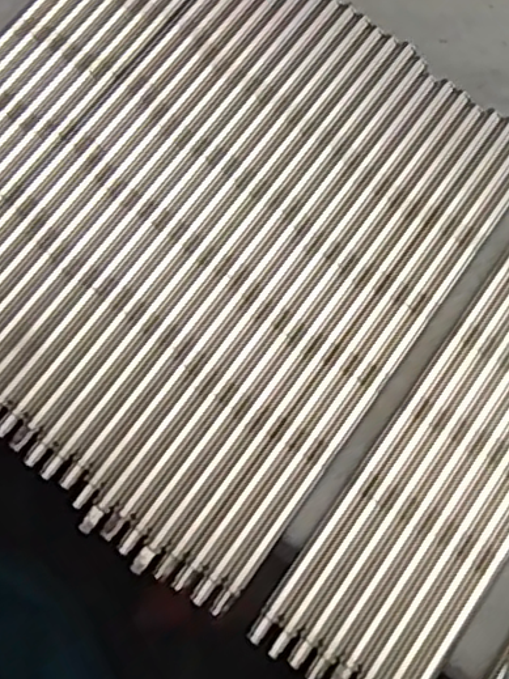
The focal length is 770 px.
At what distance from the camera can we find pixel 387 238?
0.304 metres

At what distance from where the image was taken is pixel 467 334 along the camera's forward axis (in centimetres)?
29.5

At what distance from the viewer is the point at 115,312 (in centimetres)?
30.5

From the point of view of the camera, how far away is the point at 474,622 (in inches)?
10.88

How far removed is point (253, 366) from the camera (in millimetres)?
297

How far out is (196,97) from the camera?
32.1 cm

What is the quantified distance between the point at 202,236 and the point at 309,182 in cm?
4.9

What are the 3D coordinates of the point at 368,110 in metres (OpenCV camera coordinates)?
(0.048, -0.097, 0.316)

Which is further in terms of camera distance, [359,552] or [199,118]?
[199,118]

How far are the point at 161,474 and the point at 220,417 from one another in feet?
0.096

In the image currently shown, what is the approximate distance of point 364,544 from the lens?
0.283 m

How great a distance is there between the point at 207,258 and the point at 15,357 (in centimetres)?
8.2

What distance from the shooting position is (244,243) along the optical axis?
1.007 feet

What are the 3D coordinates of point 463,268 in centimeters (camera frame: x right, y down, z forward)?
(8.4, -2.8, 30.1)

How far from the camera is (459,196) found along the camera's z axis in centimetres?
30.6

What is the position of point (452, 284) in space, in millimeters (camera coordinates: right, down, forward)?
(79, -22, 300)

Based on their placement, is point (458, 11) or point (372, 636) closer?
point (372, 636)

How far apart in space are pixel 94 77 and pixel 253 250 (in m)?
0.104

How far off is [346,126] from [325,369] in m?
0.104

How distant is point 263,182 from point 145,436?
111mm
